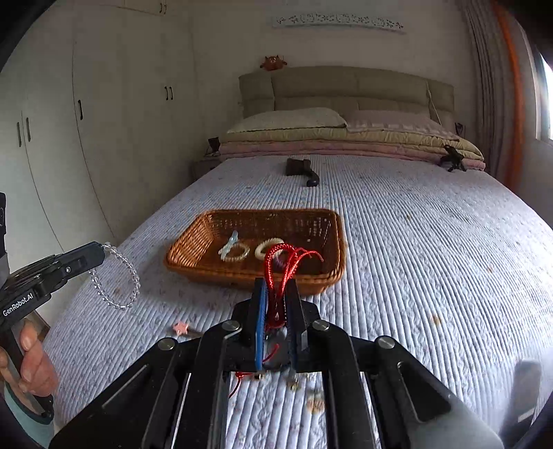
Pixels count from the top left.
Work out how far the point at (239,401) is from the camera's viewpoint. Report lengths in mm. ~183 mm
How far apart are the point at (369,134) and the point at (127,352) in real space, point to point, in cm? ~129.3 cm
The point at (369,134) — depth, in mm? ~1004 mm
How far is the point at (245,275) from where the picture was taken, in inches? ~11.0 in
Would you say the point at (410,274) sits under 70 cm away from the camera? Yes
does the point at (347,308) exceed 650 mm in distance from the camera No
